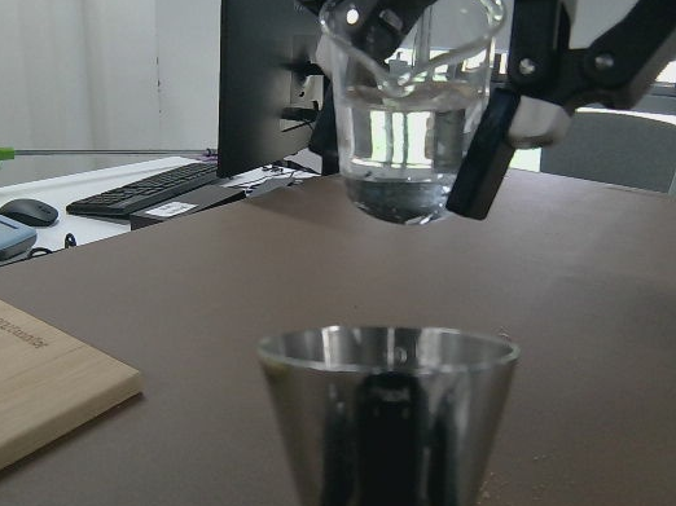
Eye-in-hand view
Query: Tell me the distance from the camera to the cup at x=387, y=432. Give it in cm. Spell it out.
Result: Thirteen centimetres.
Query: What's the z-distance of the spot at x=87, y=229 from the camera, in cm? Spell it out.
Result: One hundred six centimetres.
Query: Need the farther of the spot at x=97, y=193 and the spot at x=78, y=232 from the camera.
Result: The spot at x=97, y=193.
Query: What is the distance between the camera and the spot at x=367, y=22, in cm? Spell it out.
Result: Sixteen centimetres.
